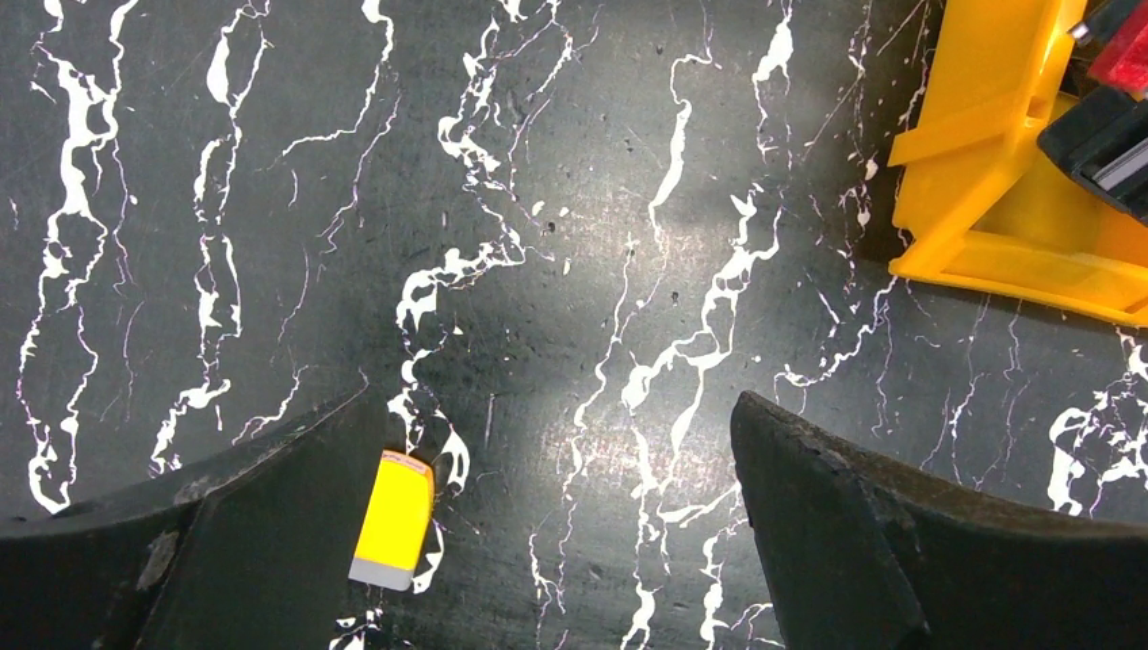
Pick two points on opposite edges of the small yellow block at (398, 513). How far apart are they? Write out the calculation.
Physical size: about 5.5 cm
Opposite edges: (378, 586), (414, 458)
Apparent size = sqrt((414 - 378)^2 + (586 - 458)^2) = 133 px
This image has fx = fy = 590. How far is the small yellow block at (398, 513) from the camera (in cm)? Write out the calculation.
Distance = focal length * physical size / apparent size = 590 * 5.5 / 133 = 24.4 cm
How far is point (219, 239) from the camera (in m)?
0.25
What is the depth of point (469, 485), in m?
0.27
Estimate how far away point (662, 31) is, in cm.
25.6
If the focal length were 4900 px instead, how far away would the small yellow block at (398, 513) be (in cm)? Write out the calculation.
Distance = focal length * physical size / apparent size = 4900 * 5.5 / 133 = 202.6 cm
